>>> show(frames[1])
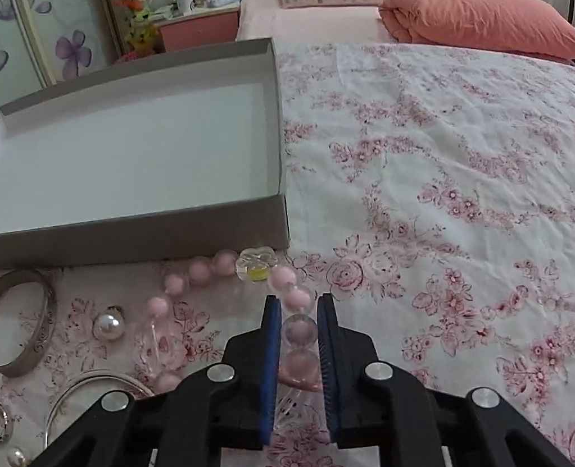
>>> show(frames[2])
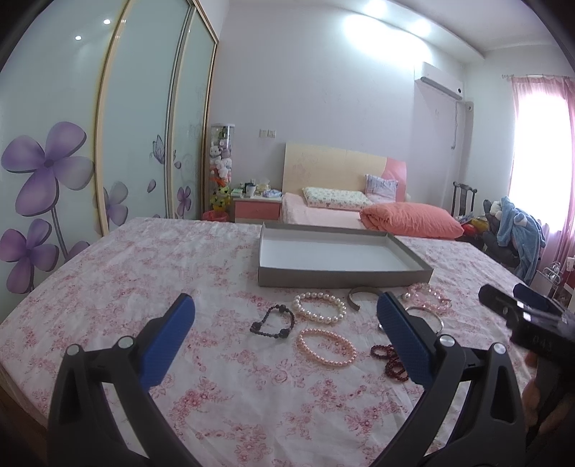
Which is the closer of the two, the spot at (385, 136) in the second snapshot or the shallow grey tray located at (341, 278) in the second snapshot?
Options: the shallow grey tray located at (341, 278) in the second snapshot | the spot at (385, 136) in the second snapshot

the shallow grey tray located at (341, 278) in the second snapshot

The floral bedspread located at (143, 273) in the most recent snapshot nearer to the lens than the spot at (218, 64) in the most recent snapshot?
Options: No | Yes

Yes

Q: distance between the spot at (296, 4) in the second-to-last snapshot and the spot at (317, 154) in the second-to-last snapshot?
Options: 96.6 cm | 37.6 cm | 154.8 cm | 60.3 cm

154.8 cm

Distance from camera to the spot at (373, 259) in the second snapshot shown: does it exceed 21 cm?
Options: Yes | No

Yes

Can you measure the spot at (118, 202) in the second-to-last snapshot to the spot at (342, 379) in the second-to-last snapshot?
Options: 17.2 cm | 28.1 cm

17.2 cm

